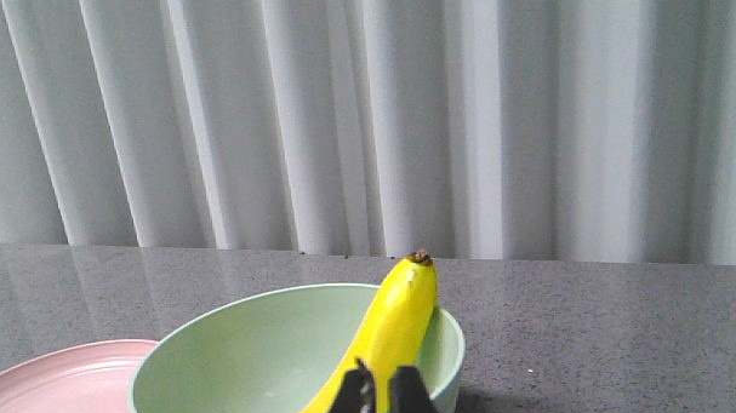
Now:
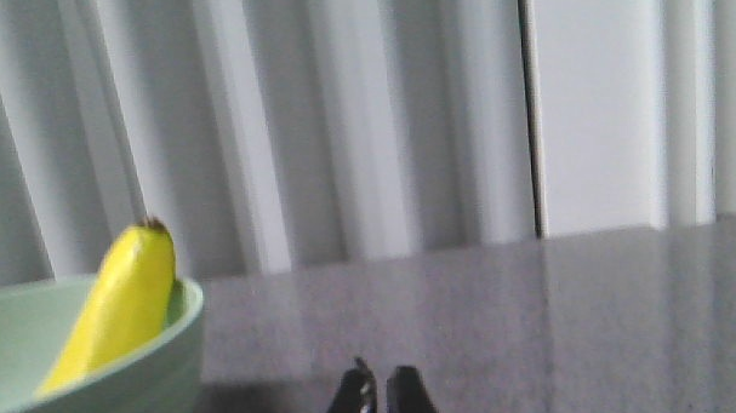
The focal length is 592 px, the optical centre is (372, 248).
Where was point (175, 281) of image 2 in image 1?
[434, 309]
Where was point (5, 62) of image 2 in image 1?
[280, 55]
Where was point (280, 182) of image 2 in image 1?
[504, 181]
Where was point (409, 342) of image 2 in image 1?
[627, 377]
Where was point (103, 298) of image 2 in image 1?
[381, 318]
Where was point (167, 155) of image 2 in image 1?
[403, 146]
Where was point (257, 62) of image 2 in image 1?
[500, 66]
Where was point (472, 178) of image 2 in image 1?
[710, 196]
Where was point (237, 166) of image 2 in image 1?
[463, 160]
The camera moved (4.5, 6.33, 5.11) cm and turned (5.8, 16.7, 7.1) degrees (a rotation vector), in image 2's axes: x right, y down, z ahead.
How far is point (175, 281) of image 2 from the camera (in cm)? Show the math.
Match in image 1: (434, 309)
Lens distortion: small
Corrected for the turn = (434, 309) rotated by (-5.8, -16.7, -7.1) degrees = (271, 374)
Disparity in x = 271 - 175 = 96 px
Pixels from centre = 271 - 372 = -101 px
Depth = (focal length * move right - pixels from centre * move ahead) / disparity = (592 * 4.5 - (-101) * 5.11) / 96 = (2664 - (-516.11)) / 96 = 3180.11 / 96 = 33.1 cm
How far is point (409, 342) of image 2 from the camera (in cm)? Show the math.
Match in image 1: (627, 377)
Lens distortion: small
Corrected for the turn = (627, 377) rotated by (-5.8, -16.7, -7.1) degrees = (461, 408)
Disparity in y = 408 - 342 = 66 px
Pixels from centre = 408 - 248 = 160 px
Depth = (focal length * move down - pixels from centre * move ahead) / disparity = (592 * 6.33 - 160 * 5.11) / 66 = (3747.36 - 817.6) / 66 = 2929.76 / 66 = 44.4 cm
